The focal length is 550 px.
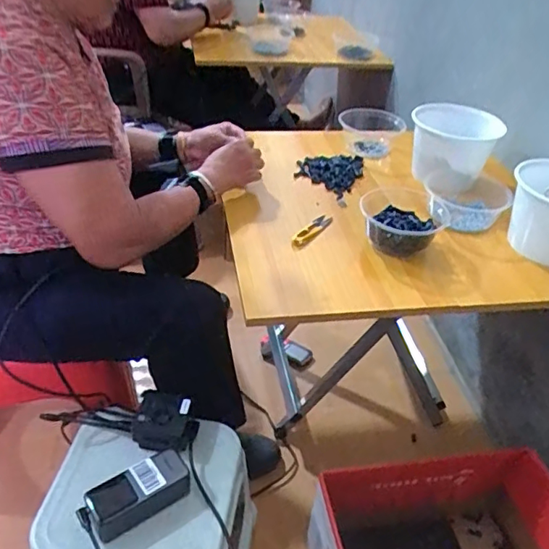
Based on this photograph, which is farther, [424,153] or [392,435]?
[392,435]

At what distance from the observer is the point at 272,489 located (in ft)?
3.560

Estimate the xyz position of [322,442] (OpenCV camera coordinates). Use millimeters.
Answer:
(105, 364, 1195)

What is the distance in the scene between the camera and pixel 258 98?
6.714 feet

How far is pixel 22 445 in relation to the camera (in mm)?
1139

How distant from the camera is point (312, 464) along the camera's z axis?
3.796ft

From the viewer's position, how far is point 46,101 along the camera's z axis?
737 mm

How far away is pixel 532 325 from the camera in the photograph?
1.105 m

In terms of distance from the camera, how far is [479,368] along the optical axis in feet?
4.198

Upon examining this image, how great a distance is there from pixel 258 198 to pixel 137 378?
60.3cm

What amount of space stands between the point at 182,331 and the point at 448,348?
77.3 centimetres

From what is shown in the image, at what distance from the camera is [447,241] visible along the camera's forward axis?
0.897 meters

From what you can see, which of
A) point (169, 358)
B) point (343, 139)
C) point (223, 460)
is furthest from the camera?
point (343, 139)

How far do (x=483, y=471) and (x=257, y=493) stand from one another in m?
0.421

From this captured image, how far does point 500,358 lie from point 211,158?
0.760m

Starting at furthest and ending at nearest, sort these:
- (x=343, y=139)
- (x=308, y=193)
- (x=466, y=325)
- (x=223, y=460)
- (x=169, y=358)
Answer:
(x=466, y=325), (x=343, y=139), (x=308, y=193), (x=169, y=358), (x=223, y=460)

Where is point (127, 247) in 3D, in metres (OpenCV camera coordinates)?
(-0.222, -0.041, 0.834)

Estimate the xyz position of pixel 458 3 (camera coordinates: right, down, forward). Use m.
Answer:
(0.437, -0.643, 1.303)

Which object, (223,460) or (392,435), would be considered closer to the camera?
(223,460)

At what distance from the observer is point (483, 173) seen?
1.140 meters

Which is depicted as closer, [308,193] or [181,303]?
[181,303]

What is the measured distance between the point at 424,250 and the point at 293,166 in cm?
34.5

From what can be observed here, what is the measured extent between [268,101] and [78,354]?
4.827 feet
